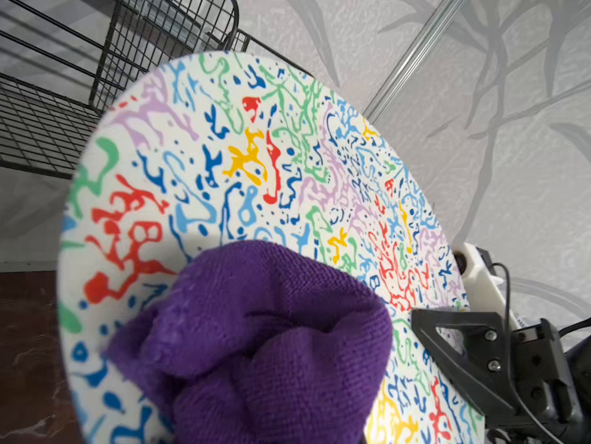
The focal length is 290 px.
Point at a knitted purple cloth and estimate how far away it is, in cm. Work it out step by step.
Position in the image: (257, 355)
Opposite edges: (134, 381), (380, 383)
Span in the image = sqrt((380 - 134)^2 + (383 - 381)^2) = 246 px
Actual span: about 6.2 cm
Depth = focal length * actual span / span in the image = 290 * 6.2 / 246 = 7.3 cm
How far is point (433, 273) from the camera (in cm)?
23.6
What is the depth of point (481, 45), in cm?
64.8
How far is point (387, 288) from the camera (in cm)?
18.3
